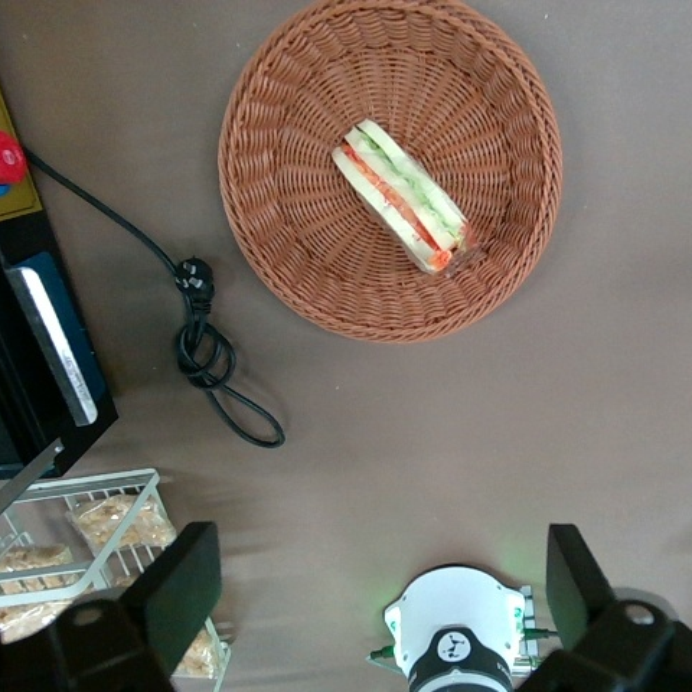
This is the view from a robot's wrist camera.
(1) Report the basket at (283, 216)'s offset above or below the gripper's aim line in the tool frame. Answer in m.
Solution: 0.119 m up
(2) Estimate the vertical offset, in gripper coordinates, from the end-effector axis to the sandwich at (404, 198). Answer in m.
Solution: 0.127 m up
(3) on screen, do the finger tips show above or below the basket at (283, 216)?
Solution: below
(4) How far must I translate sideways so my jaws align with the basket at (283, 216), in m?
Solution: 0.124 m left
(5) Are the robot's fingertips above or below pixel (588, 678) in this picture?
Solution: above
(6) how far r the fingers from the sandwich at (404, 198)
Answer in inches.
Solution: 13.1 in
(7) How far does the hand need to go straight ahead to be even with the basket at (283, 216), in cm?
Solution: 39.1 cm
